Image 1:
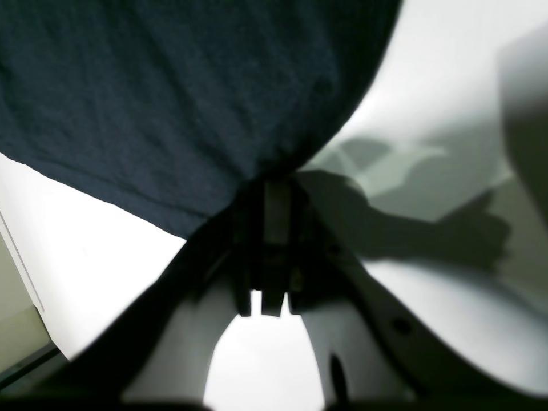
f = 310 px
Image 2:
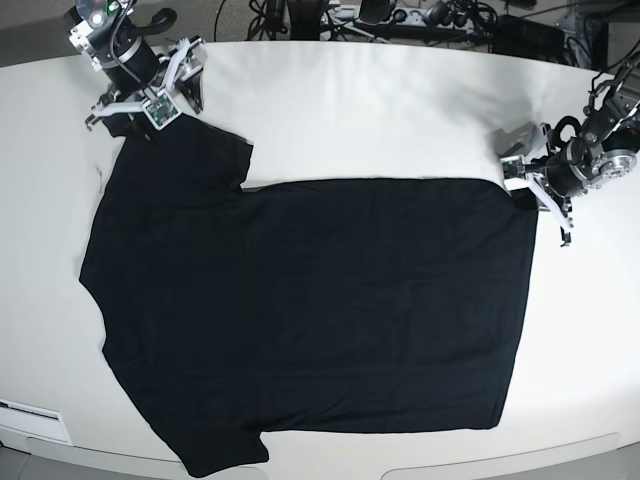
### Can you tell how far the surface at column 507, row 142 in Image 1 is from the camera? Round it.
8 cm

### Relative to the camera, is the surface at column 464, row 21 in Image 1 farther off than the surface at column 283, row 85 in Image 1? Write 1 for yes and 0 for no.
0

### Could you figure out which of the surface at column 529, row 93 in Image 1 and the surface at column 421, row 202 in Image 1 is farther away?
the surface at column 421, row 202 in Image 1

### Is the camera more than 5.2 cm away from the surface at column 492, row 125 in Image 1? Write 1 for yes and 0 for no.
1

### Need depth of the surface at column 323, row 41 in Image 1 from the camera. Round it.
9 cm

